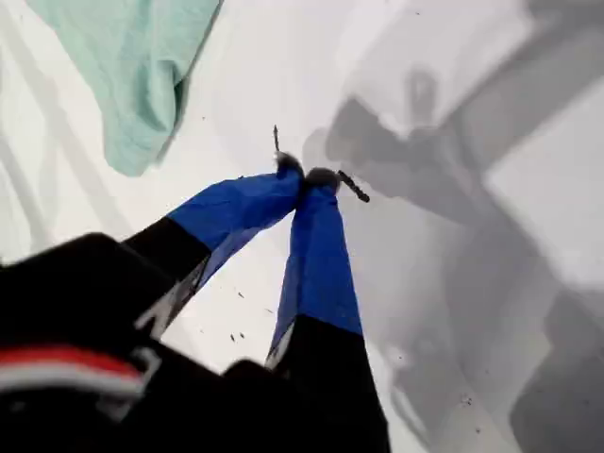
Operator: So how far away from us is the point at <158, 170> in this picture?
Robot: 25.9 cm
Operator: What is the depth value of the cloth seen at <133, 67>?
Robot: 22.7 cm
Operator: Between the point at <72, 220> and the point at <24, 233>, which is further from where the shot was taken?
Robot: the point at <24, 233>
Operator: Is the separation between the point at <572, 216> and the camera under 27 cm?
Robot: yes
Operator: Taking the point at <583, 383> as the reference, how far behind it is the point at <218, 165> in depth?
Robot: 8.1 cm
Operator: Say how far the cloth seen at <133, 67> is from the point at <572, 216>.
Robot: 19.9 cm
Operator: Distance of the point at <38, 181> from camera < 60 cm?
Robot: yes
